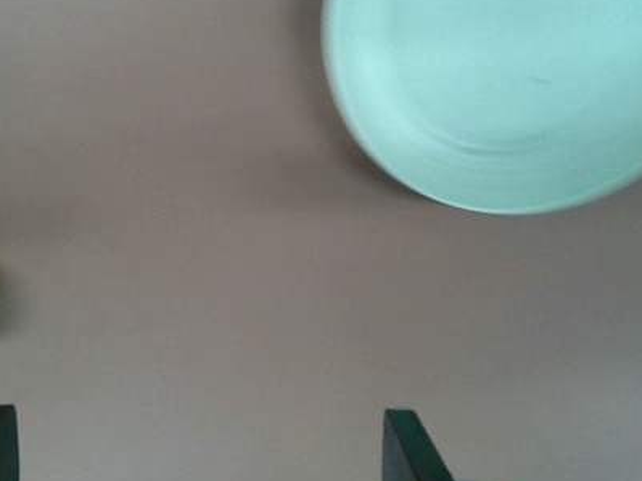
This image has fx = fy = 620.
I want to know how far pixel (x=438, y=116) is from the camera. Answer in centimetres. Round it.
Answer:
Around 38 cm.
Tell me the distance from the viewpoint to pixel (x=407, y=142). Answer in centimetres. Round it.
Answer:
That's 38 cm.
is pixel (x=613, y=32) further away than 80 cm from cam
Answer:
Nope
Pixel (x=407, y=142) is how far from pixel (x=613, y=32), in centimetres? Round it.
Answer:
The distance is about 13 cm.
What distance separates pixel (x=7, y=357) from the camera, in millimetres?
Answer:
The camera is 444 mm from pixel (x=7, y=357).
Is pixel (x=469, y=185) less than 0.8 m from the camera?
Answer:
Yep
